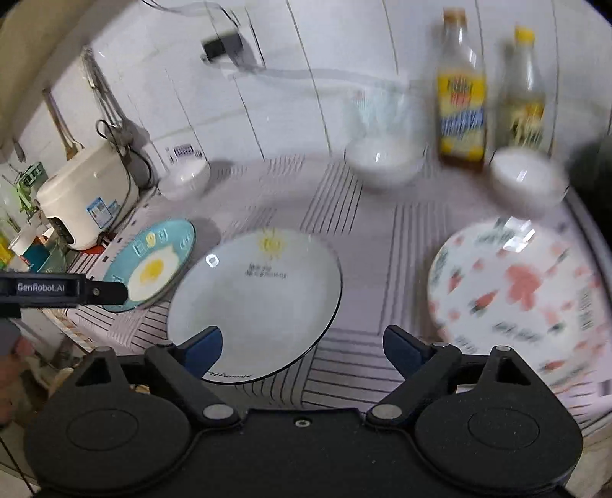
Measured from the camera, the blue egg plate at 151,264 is 41 centimeters away.
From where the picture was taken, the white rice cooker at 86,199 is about 48 centimeters away.
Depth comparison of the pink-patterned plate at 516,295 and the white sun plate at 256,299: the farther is the white sun plate.
